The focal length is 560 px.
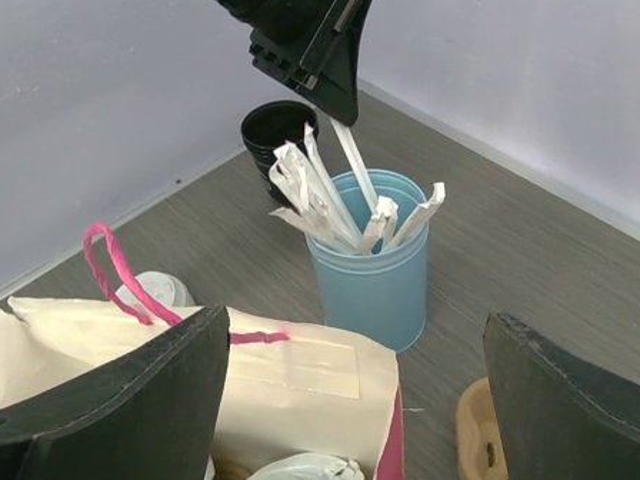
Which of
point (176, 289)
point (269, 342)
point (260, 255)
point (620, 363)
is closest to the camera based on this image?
point (269, 342)

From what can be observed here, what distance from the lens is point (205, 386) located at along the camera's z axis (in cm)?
13.0

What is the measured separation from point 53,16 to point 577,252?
2.038 feet

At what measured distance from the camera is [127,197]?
2.605ft

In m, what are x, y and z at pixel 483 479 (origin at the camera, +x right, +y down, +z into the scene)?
(0.123, 0.180, 0.405)

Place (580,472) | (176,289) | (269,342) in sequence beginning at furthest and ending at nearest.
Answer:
(176,289), (269,342), (580,472)

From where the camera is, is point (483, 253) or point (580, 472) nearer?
point (580, 472)

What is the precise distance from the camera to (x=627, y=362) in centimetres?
50.9

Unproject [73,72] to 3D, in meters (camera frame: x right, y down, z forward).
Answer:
(-0.278, -0.190, 0.660)

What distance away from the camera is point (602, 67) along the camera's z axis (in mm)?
575

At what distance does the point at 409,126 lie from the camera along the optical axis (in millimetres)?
790

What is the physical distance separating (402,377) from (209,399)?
421 millimetres

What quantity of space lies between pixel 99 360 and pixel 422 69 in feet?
2.05

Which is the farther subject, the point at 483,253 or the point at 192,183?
the point at 192,183

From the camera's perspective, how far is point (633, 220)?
0.63 metres

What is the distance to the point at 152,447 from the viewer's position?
99 mm

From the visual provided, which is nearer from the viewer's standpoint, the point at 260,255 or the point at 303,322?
the point at 303,322

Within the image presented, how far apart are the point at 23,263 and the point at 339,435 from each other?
56.6 cm

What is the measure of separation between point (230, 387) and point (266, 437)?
80 mm

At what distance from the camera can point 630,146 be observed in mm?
596

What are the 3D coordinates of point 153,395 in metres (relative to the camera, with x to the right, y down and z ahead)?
(-0.029, 0.027, 0.100)

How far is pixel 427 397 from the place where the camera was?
51.4 centimetres

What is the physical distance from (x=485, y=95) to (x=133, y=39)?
440mm
